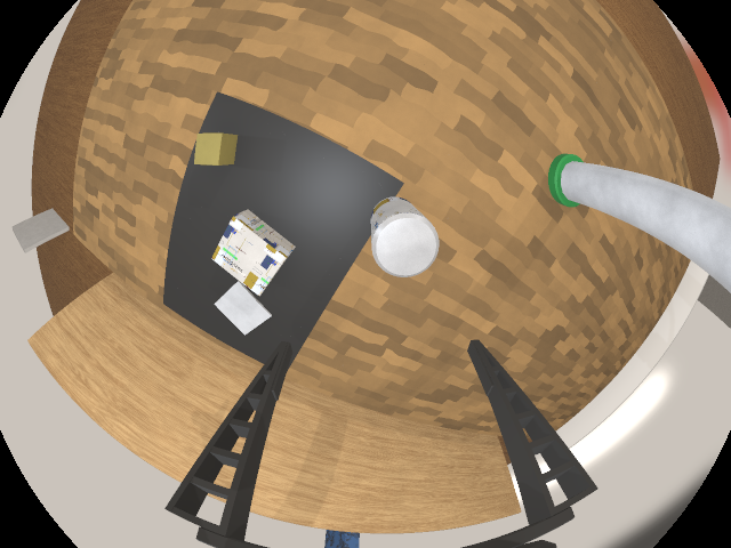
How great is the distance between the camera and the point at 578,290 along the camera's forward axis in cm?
38.8

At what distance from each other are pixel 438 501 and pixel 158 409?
2.956 ft

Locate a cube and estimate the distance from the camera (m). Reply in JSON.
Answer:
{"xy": [215, 148], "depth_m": 0.254}

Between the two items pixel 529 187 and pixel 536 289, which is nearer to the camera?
pixel 529 187

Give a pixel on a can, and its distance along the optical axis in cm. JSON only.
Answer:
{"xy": [402, 238], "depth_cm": 22.6}

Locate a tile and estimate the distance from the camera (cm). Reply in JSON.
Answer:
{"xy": [242, 308], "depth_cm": 40.6}

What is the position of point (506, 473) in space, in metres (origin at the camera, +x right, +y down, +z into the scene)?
(0.663, 0.937, 0.758)

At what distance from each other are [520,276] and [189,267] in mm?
599

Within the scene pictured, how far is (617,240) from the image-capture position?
1.100 ft

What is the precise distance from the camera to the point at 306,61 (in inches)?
9.54

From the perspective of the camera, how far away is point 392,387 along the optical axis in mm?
494

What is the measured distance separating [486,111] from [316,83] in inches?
9.32

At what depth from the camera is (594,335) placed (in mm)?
447

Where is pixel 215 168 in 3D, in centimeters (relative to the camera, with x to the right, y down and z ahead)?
(-22.9, -16.1, 30.5)

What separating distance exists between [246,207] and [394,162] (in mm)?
225

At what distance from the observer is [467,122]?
0.910 ft

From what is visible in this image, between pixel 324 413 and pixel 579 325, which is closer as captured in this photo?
pixel 579 325

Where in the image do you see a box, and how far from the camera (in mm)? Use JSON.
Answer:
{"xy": [251, 251], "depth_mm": 313}

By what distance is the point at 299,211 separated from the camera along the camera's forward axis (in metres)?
0.34

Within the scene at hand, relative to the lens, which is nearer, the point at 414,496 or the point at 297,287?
the point at 297,287

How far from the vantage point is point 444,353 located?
1.475 ft
